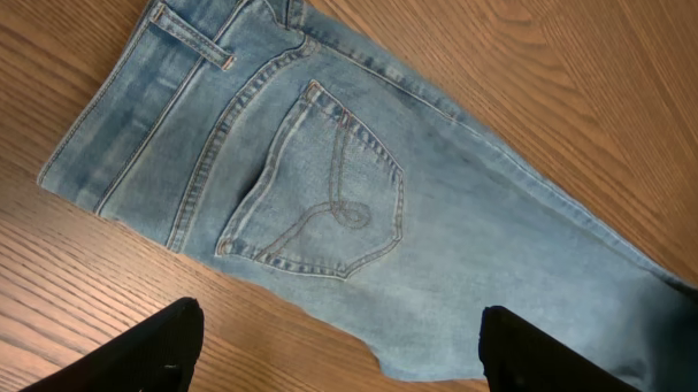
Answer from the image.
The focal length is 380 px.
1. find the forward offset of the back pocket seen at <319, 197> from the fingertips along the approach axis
Approximately 19.4 cm.
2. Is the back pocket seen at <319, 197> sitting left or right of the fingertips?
Should be left.
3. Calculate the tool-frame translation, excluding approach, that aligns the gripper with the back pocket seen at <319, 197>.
Shift 1.9 cm to the left and 6.7 cm down.
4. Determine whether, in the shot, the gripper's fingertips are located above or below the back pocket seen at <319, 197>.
The gripper's fingertips appear below the back pocket seen at <319, 197> in the shot.
